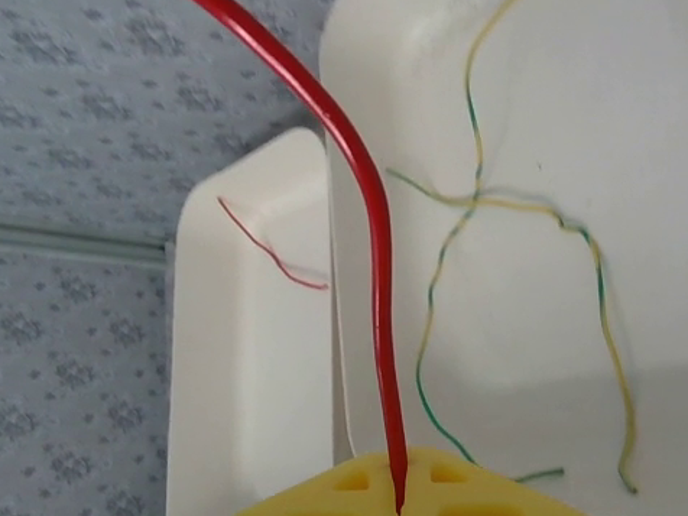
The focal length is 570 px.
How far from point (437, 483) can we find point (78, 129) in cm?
59.4

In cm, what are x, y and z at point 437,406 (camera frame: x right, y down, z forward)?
(6.5, 10.3, 38.5)

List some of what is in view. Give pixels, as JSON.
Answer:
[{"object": "red cable", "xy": [379, 224]}]

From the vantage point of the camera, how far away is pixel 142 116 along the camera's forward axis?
0.56m

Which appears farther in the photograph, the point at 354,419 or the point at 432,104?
the point at 432,104

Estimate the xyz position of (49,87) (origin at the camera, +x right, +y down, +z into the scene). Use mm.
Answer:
(-255, -149, 513)

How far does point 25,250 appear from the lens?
771 millimetres

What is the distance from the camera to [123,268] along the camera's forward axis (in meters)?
0.85

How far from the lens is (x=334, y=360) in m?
0.37

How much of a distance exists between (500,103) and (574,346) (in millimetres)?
173

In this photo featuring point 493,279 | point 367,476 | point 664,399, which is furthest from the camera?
point 493,279

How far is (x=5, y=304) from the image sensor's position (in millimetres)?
745

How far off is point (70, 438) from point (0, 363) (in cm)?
12.5

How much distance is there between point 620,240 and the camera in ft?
1.00

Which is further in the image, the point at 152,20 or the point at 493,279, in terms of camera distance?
the point at 152,20

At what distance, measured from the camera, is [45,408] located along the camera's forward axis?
73.5cm

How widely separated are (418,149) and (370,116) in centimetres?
4.5

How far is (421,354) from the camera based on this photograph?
39.9cm
